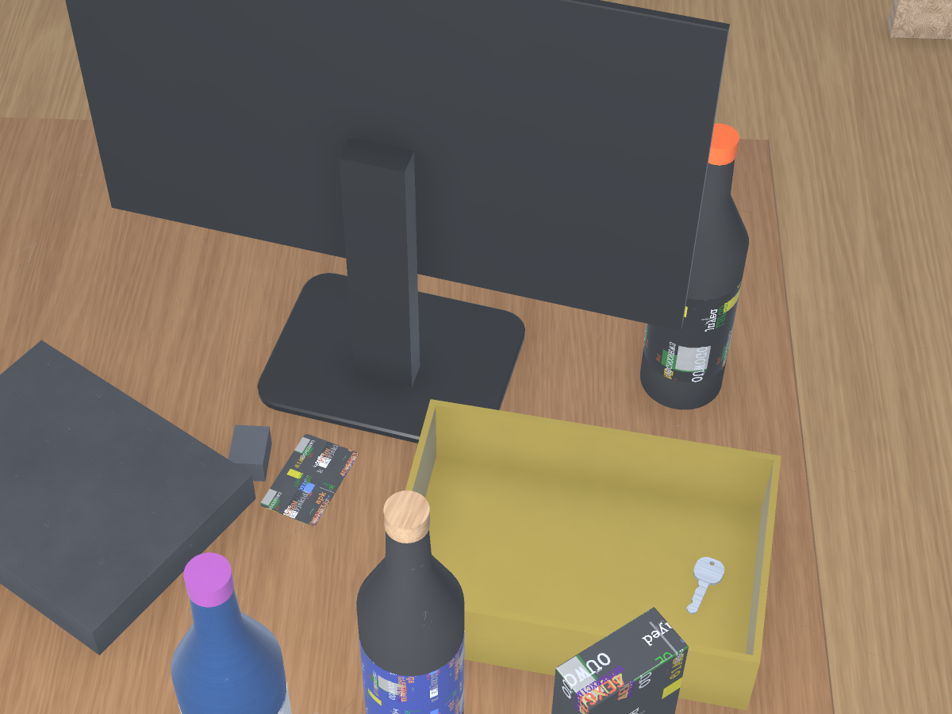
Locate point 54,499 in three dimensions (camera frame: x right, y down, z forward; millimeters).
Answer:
(-355, 120, 1410)

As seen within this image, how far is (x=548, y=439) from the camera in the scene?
1.436m

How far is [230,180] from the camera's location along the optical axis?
1.424m

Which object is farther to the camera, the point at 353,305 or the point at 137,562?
the point at 353,305

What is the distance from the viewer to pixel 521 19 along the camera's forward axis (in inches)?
47.49

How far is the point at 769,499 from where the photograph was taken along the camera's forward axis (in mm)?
1371

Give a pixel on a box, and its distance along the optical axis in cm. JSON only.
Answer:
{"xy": [100, 497], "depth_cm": 141.2}

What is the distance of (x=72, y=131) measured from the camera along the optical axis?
1756 mm

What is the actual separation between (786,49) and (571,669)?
6.973 feet

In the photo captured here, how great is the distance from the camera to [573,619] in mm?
1380

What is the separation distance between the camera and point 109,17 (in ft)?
4.328

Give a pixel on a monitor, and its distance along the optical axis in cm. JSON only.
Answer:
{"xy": [415, 170], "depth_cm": 135.3}

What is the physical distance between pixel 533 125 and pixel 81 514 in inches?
19.68

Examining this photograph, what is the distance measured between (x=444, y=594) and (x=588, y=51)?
403mm

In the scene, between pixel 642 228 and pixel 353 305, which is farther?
pixel 353 305

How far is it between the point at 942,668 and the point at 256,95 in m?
1.371

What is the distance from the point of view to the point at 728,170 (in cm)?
133.1

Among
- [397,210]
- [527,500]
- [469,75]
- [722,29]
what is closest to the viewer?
[722,29]

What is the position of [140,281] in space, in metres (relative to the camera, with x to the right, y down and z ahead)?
(-0.325, -0.073, 1.621)
